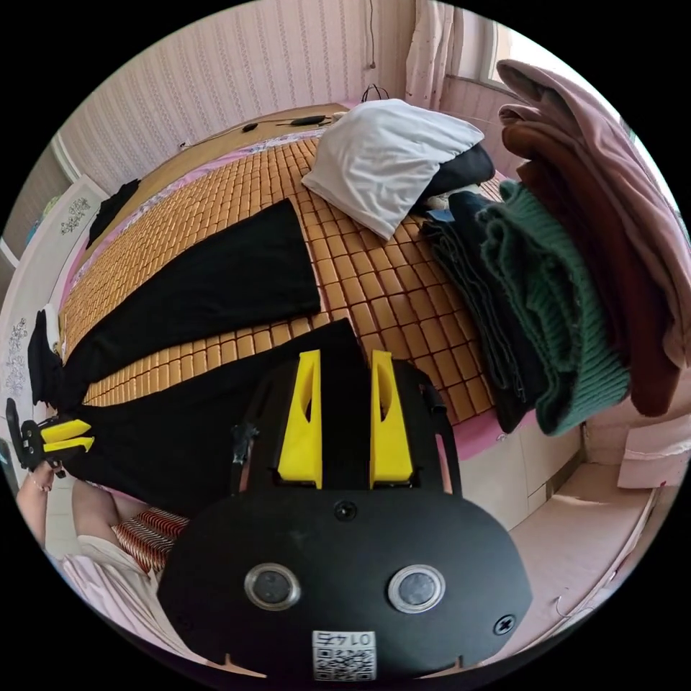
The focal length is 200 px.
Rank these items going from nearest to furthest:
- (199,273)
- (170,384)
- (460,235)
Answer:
1. (460,235)
2. (170,384)
3. (199,273)

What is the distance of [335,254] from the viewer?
0.252 metres

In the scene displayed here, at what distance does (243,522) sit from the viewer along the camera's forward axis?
3.8 centimetres

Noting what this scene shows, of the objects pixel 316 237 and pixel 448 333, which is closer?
pixel 448 333

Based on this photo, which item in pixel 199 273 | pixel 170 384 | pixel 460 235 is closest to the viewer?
pixel 460 235

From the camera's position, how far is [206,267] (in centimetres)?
25.8

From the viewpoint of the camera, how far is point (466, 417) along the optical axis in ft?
0.604

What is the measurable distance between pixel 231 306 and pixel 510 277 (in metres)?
0.302

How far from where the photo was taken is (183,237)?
0.990 ft

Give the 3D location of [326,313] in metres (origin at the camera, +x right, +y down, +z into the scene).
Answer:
(-0.023, -0.044, 0.227)

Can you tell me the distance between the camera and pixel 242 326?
0.742 ft

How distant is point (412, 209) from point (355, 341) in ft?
0.808

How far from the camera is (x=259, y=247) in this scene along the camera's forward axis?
0.259 metres

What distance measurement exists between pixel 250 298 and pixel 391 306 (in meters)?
0.174

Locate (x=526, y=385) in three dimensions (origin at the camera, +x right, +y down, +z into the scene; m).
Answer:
(0.167, 0.031, 0.142)

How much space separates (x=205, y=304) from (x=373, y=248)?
244 millimetres

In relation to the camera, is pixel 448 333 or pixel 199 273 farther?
pixel 199 273

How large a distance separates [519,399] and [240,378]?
0.299 metres

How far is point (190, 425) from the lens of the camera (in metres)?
0.193

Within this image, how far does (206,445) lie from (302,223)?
0.335 meters

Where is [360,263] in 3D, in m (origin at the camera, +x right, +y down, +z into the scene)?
(0.018, -0.114, 0.245)

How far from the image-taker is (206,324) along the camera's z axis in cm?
22.8

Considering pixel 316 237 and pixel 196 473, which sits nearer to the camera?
pixel 196 473
